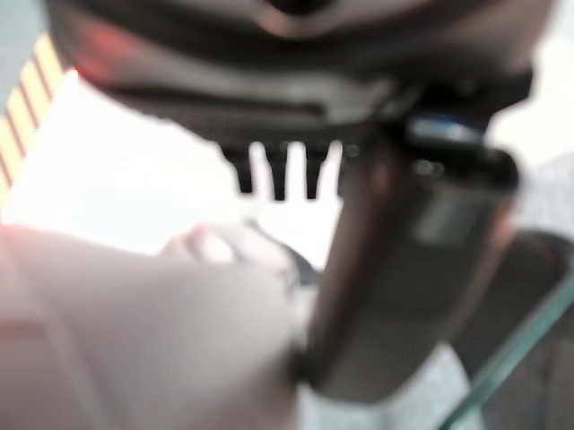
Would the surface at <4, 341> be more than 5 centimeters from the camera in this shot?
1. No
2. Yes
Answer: 2
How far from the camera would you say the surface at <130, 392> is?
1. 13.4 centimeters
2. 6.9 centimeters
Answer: 2
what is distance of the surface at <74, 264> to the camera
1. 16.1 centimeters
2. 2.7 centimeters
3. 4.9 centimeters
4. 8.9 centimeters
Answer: 4
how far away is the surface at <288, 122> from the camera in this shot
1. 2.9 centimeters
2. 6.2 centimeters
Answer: 2
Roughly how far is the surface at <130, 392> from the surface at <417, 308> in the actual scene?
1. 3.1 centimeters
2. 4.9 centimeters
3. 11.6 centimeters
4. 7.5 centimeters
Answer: 4
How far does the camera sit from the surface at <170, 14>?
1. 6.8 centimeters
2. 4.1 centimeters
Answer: 2
